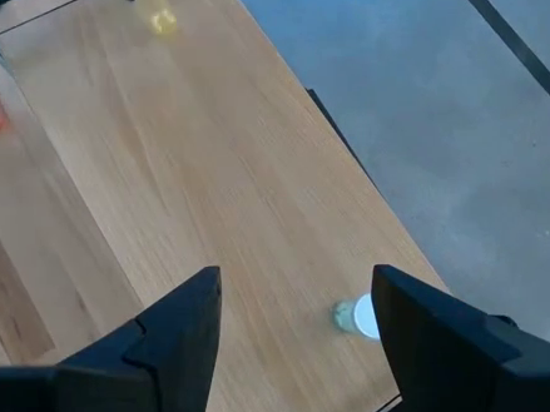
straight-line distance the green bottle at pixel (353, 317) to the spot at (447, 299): 16.1 centimetres
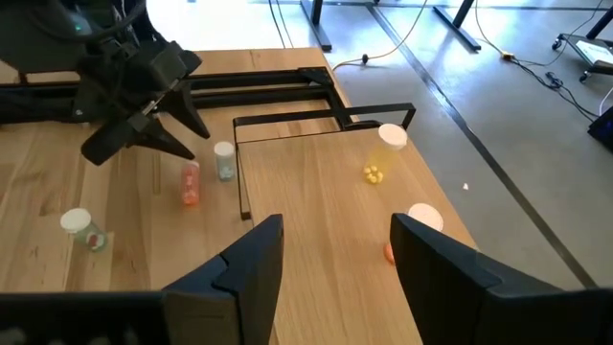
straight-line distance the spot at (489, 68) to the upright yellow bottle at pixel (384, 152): 278.3 centimetres
